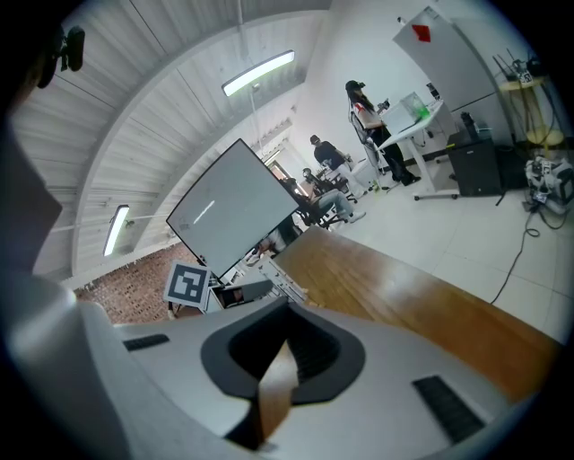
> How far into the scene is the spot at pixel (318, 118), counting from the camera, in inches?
114.8 in
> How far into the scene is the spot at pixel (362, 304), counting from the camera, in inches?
9.0 in
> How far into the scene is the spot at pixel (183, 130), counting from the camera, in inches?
64.1 in
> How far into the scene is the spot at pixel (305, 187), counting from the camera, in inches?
183.3 in
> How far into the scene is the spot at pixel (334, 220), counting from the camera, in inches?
94.2 in
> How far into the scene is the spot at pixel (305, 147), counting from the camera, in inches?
180.8 in
